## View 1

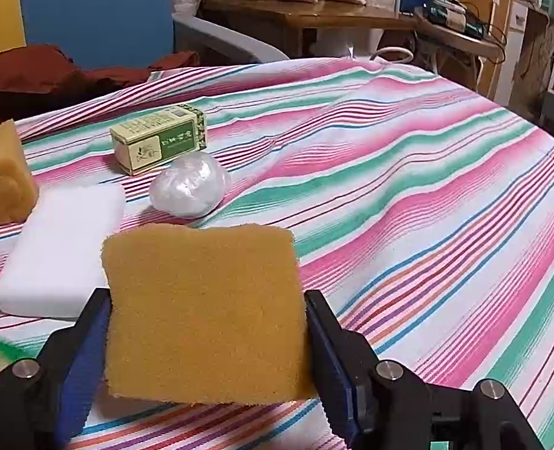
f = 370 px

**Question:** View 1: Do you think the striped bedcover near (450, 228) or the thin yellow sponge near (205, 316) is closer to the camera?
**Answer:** Of the striped bedcover near (450, 228) and the thin yellow sponge near (205, 316), the lower depth value goes to the thin yellow sponge.

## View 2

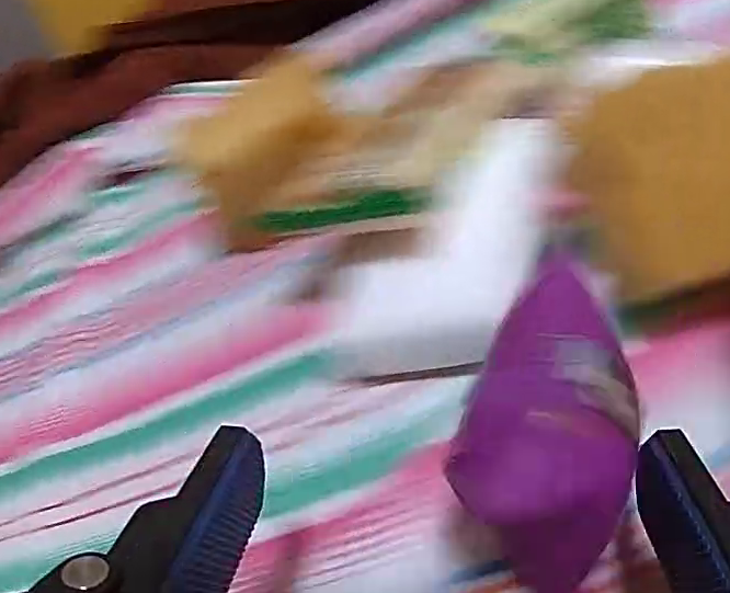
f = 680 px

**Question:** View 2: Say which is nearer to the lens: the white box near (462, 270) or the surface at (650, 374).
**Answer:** Of the white box near (462, 270) and the surface at (650, 374), the camera is closer to the surface at (650, 374).

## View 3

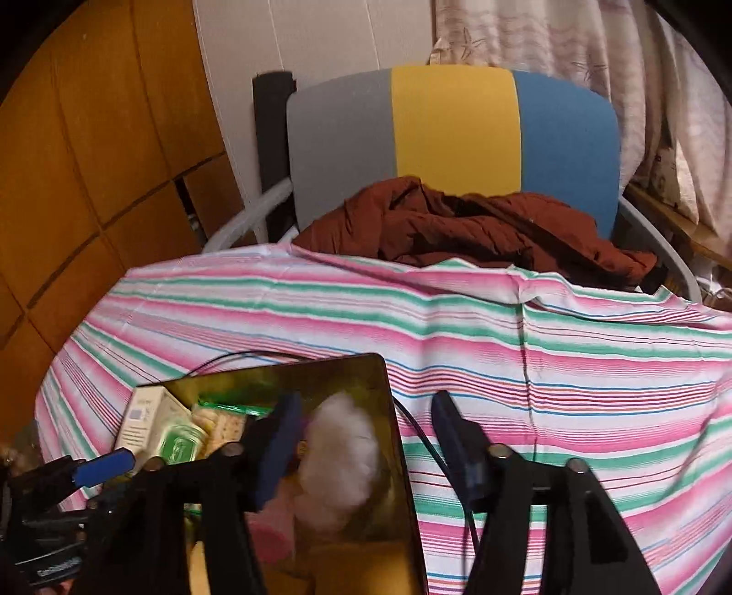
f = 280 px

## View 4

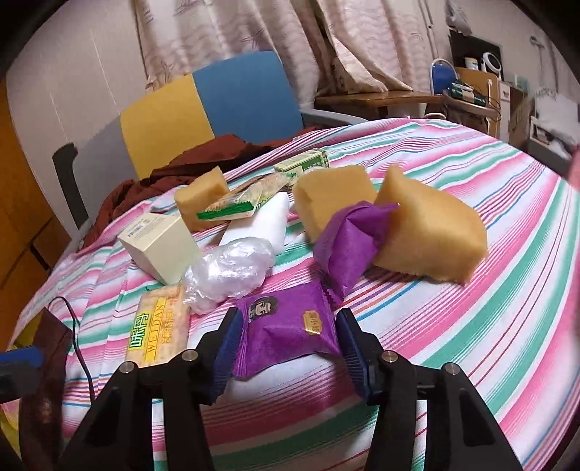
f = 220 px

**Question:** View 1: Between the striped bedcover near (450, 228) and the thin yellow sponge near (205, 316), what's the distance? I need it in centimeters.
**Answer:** Measured in 3D, the distance from the striped bedcover near (450, 228) to the thin yellow sponge near (205, 316) is 19.5 centimeters.

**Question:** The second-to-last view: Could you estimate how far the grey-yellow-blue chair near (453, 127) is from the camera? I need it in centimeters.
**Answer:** The distance from the camera to the grey-yellow-blue chair near (453, 127) comes out to 63.1 centimeters.

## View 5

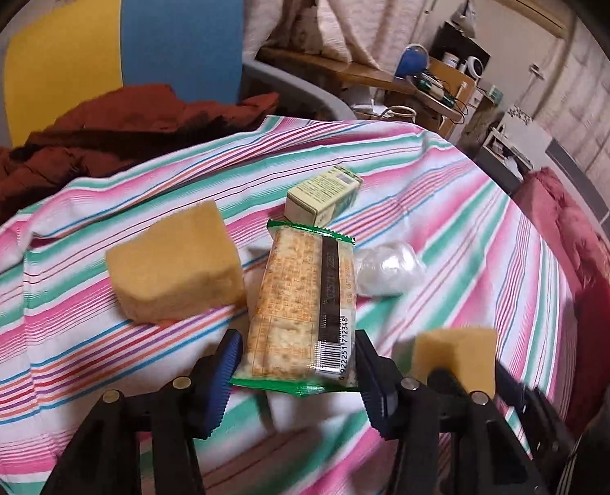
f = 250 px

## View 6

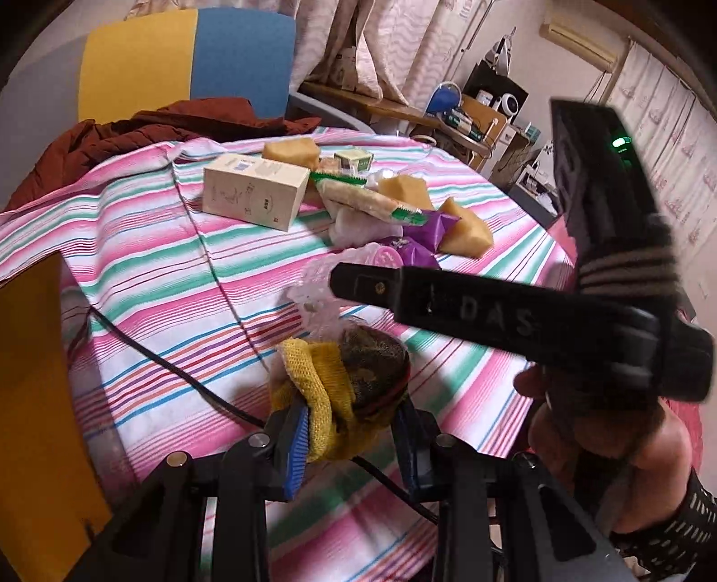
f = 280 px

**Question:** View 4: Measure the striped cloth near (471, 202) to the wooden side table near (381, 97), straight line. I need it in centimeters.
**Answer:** The actual distance between the striped cloth near (471, 202) and the wooden side table near (381, 97) is close to 77.1 centimeters.

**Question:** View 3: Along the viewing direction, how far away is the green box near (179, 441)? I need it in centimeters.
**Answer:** As far as I can tell, the green box near (179, 441) is 18.9 centimeters from the camera.

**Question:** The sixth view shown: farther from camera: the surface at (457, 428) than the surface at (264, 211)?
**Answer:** no

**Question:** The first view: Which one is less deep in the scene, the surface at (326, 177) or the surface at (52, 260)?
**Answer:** Between the surface at (326, 177) and the surface at (52, 260), the one more in the foreground is the surface at (52, 260).

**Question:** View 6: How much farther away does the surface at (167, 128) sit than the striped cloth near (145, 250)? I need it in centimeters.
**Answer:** Measured from the camera, the surface at (167, 128) sits behind the striped cloth near (145, 250) by 17.1 centimeters.

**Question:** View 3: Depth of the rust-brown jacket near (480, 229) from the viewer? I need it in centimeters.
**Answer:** Relative to the camera, the rust-brown jacket near (480, 229) sits at a depth of 40.7 centimeters.

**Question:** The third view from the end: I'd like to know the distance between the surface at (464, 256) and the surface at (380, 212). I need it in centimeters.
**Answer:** The vector from the surface at (464, 256) to the surface at (380, 212) has a length of 6.1 centimeters.

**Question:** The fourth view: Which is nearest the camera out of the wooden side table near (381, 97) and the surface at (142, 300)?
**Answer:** For the wooden side table near (381, 97) versus the surface at (142, 300), closer to the camera is the surface at (142, 300).

